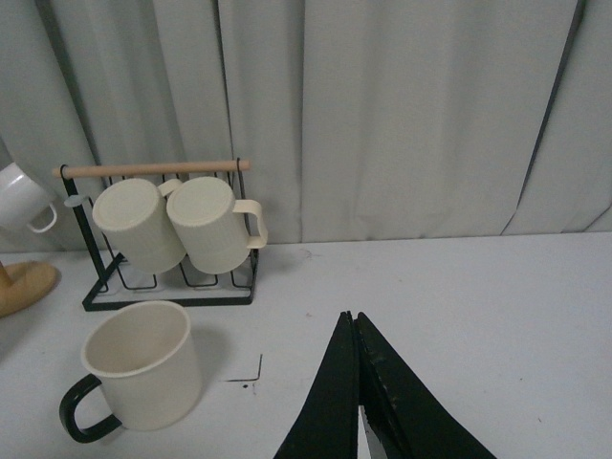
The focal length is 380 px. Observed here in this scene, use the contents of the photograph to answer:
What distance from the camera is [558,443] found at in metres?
0.341

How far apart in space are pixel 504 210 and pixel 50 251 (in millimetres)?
759

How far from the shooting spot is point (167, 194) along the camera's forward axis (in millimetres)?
442

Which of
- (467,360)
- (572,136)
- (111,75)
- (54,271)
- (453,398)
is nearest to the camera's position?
(453,398)

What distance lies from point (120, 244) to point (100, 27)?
9.73 inches

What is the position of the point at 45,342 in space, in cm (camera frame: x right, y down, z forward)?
(-32.2, 13.4, 46.6)

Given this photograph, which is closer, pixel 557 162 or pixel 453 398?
pixel 453 398

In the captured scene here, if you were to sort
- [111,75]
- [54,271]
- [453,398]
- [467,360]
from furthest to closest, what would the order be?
[54,271]
[111,75]
[467,360]
[453,398]

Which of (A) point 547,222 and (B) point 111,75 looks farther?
(A) point 547,222

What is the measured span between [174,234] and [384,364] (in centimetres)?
41.6

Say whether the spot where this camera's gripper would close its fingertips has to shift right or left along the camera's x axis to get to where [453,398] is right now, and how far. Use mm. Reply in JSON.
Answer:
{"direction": "right", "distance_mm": 142}

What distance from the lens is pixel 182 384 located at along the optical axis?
1.145 ft

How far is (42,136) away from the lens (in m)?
0.501

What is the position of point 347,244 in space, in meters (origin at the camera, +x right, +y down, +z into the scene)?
(0.069, 0.017, 0.639)

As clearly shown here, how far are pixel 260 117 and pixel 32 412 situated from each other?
417 millimetres

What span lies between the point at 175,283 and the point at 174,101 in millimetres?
247

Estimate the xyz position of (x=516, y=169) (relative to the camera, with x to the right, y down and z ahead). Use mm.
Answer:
(309, -95, 556)

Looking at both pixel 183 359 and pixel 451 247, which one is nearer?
pixel 183 359

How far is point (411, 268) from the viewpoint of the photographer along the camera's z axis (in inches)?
22.74

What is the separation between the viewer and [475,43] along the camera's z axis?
46.2cm

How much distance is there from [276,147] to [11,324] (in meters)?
0.423

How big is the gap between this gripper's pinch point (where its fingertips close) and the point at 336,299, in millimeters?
424

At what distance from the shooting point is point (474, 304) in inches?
19.84

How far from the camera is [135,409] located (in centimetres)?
33.2

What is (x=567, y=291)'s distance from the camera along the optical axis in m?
0.523

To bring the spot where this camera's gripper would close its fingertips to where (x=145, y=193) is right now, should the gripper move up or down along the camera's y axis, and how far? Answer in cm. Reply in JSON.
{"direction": "up", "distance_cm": 6.8}

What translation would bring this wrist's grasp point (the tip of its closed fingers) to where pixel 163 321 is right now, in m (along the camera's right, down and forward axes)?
(-0.154, 0.067, 0.287)
